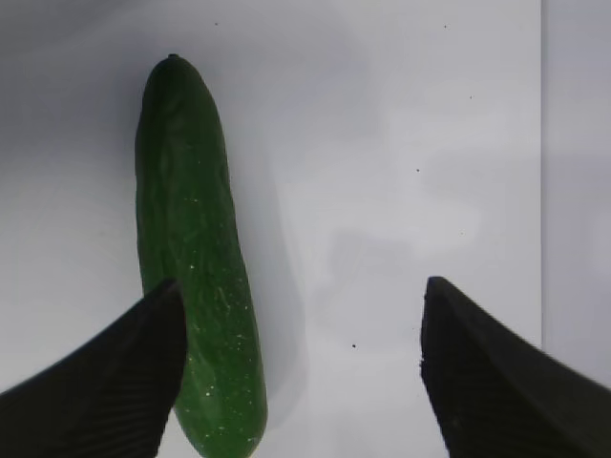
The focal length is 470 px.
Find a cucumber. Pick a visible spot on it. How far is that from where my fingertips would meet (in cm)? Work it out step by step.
Where the fingertips would meet: pixel (303, 309), depth ≈ 12.1 cm
Cucumber: pixel (196, 268), depth ≈ 16.7 cm
Ahead = object depth - fingertip depth = 16.7 - 12.1 = 4.6 cm
Right of the fingertips ≈ -3.9 cm
Down from the fingertips ≈ -0.5 cm
Total distance = sqrt(ahead^2 + right^2 + down^2) = sqrt(4.6^2 + (-3.9)^2 + (-0.5)^2) = 6.1 cm
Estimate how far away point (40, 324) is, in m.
0.20
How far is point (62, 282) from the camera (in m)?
0.20
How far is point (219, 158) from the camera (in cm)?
17.8
